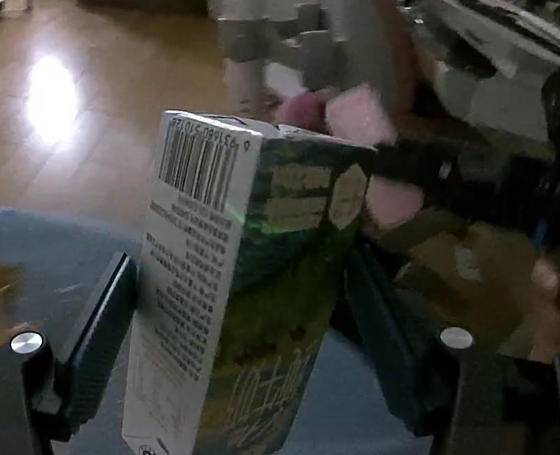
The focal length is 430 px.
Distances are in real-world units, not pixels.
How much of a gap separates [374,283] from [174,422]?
2.44 inches

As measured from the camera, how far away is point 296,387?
0.120 meters

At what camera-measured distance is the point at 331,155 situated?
0.314 ft

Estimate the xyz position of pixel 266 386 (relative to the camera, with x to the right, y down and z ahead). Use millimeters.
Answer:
(-3, 43, 109)

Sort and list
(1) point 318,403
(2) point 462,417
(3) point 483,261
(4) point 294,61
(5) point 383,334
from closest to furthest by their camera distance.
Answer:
(2) point 462,417 < (5) point 383,334 < (1) point 318,403 < (4) point 294,61 < (3) point 483,261

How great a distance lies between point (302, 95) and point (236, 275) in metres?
0.822

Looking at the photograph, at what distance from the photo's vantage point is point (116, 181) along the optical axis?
3.859 feet

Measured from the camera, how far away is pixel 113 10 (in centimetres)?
228.3

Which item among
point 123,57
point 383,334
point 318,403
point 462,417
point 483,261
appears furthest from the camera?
point 123,57

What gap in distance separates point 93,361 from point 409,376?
2.46 inches

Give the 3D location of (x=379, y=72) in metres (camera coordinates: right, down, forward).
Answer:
(0.147, -0.218, 0.576)

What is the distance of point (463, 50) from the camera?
469mm

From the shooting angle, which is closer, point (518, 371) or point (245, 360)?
point (518, 371)

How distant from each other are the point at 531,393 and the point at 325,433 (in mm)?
173

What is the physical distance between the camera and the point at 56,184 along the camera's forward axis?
109.9cm

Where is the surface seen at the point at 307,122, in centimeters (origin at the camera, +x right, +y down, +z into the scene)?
(5.0, -18.8, 75.7)

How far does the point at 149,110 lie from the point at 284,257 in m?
1.548

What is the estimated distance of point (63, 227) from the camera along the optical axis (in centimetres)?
27.4

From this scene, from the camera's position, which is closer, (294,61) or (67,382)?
(67,382)

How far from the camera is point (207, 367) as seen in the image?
9.3cm

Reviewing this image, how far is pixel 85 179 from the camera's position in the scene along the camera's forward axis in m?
1.147

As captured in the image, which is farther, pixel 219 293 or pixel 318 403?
pixel 318 403

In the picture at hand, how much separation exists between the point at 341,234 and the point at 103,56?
2.027m
